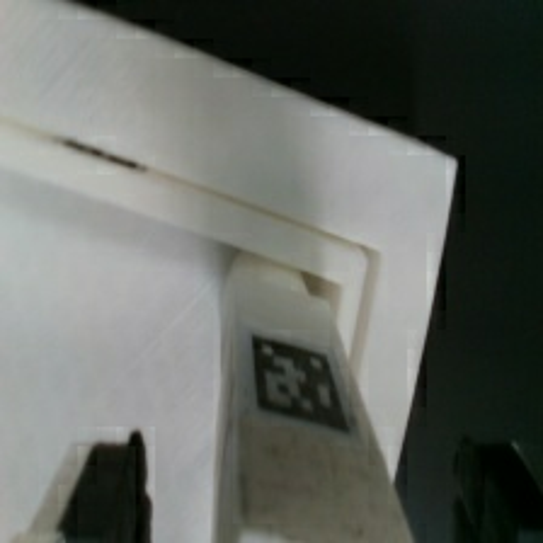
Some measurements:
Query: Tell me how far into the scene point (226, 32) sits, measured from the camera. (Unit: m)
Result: 0.127
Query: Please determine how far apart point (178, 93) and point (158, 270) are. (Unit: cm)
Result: 4.6
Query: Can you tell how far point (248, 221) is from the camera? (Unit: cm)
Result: 11.0
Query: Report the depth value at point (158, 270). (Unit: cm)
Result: 13.7
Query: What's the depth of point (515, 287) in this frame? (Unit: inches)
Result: 6.2
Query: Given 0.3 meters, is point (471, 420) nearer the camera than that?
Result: Yep
